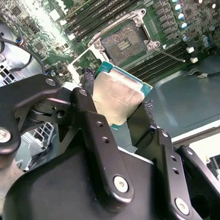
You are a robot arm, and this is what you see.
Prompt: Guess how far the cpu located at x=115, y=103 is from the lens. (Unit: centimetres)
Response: Somewhere near 14.8 centimetres.

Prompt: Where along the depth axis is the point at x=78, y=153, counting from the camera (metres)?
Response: 0.073 metres from the camera.

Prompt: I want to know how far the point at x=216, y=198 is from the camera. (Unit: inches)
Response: 3.5 inches from the camera.

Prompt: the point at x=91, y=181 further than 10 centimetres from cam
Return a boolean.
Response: False

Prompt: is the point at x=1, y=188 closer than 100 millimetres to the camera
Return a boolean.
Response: True

